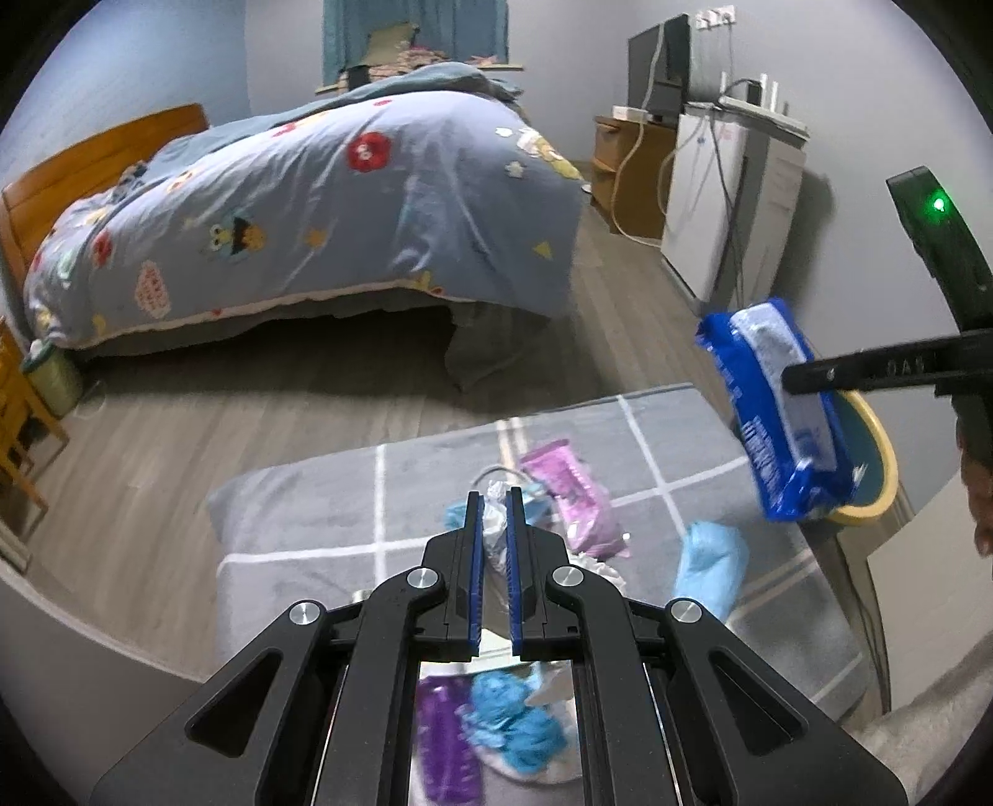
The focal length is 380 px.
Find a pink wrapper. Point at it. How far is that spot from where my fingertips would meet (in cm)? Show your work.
Where the fingertips would meet: at (496, 509), depth ≈ 13.1 cm
Pink wrapper: at (571, 496), depth ≈ 29.9 cm
Ahead = object depth - fingertip depth = 29.9 - 13.1 = 16.8 cm
Right of the fingertips ≈ 6.0 cm
Down from the fingertips ≈ 3.5 cm
Total distance = sqrt(ahead^2 + right^2 + down^2) = sqrt(16.8^2 + 6.0^2 + 3.5^2) = 18.2 cm
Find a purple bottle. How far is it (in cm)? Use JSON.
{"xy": [444, 731], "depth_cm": 16.4}
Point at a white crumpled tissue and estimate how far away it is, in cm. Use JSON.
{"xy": [494, 532], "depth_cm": 10.4}
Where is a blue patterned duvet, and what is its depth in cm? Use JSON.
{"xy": [323, 210], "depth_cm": 54.7}
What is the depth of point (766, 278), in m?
0.842
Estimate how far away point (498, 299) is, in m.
0.621
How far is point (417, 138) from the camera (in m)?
0.490
